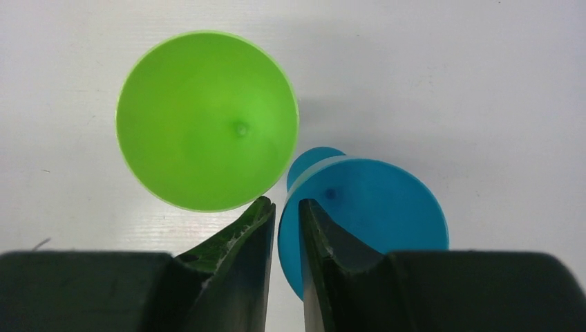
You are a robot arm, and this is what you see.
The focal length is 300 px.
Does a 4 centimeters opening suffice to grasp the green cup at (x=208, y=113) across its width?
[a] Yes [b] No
[b] No
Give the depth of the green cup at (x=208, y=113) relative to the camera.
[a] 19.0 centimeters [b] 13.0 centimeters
[a] 19.0 centimeters
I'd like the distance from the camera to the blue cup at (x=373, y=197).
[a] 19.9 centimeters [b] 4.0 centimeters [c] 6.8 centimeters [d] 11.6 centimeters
[a] 19.9 centimeters
